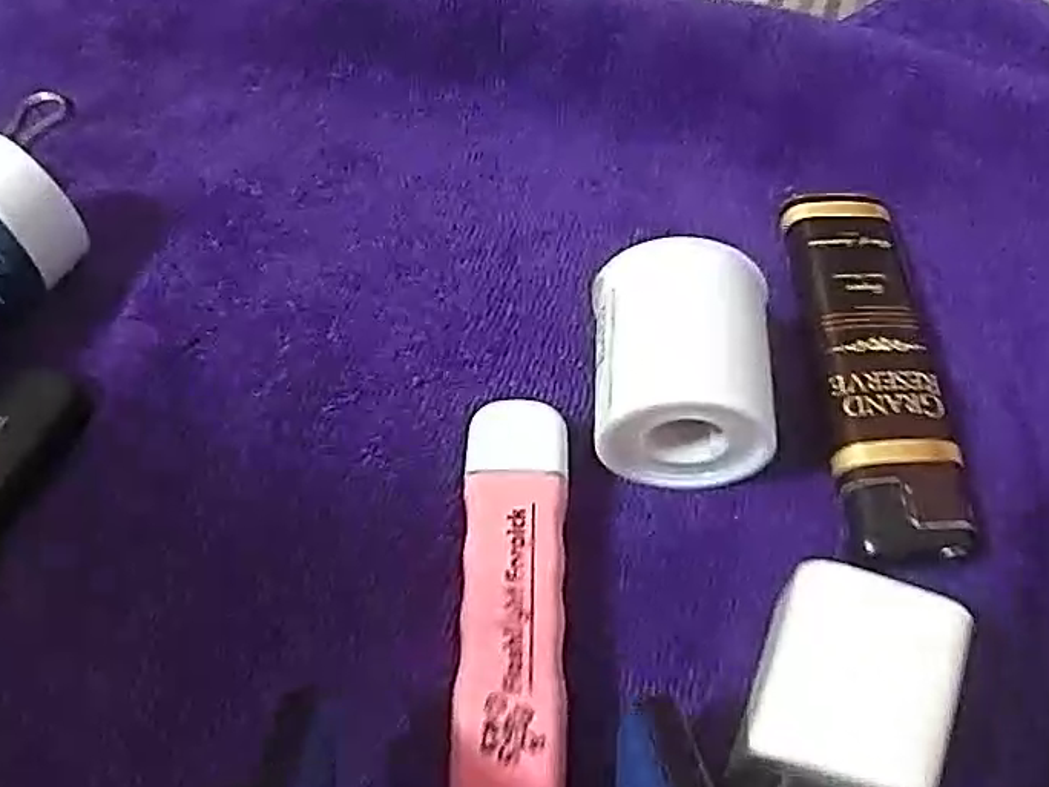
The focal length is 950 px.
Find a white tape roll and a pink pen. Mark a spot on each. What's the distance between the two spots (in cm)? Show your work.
White tape roll: pixel (678, 362), depth ≈ 13.8 cm
Pink pen: pixel (511, 698), depth ≈ 13.1 cm
Difference in the image plane ≈ 5.5 cm
Depth difference = 13.8 - 13.1 = 0.7 cm
Distance = sqrt(difference in the image plane^2 + depth difference^2) = sqrt(5.5^2 + 0.7^2) = 5.5 cm
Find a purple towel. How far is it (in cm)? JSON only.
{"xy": [394, 172], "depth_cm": 19.9}
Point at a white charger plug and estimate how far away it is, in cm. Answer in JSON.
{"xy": [862, 688], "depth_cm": 11.4}
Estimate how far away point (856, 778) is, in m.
0.109
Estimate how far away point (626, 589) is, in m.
0.150
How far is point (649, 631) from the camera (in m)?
0.146
